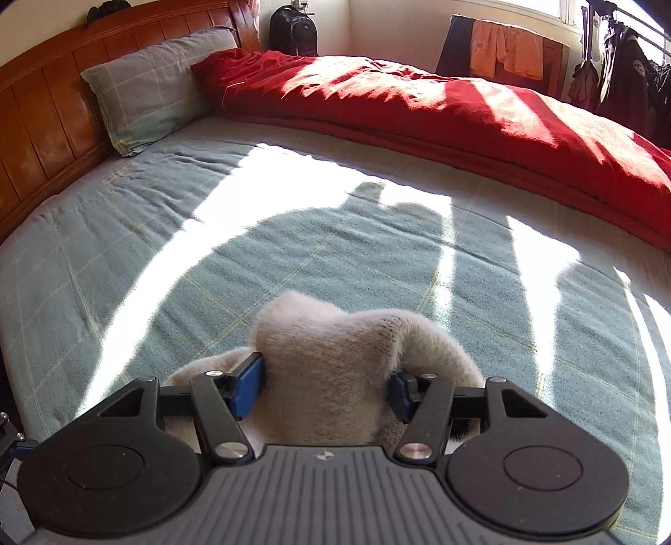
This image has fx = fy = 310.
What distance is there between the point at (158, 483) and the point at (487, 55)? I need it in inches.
About 68.7in

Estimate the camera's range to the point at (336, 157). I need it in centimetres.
About 60.8cm

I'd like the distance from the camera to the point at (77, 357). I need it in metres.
About 0.308m

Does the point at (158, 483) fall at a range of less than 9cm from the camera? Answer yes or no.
Yes

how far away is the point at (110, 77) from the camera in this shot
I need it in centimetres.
About 65.1cm

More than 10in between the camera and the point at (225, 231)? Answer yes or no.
Yes

